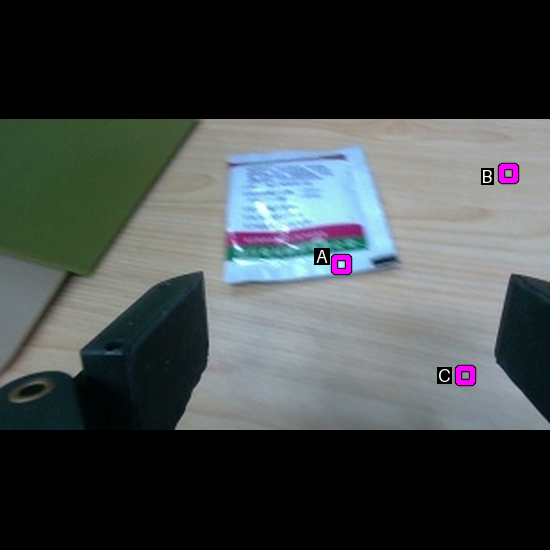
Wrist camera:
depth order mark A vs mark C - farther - mark A
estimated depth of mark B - 17.7 centimeters
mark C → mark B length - 10.9 centimeters
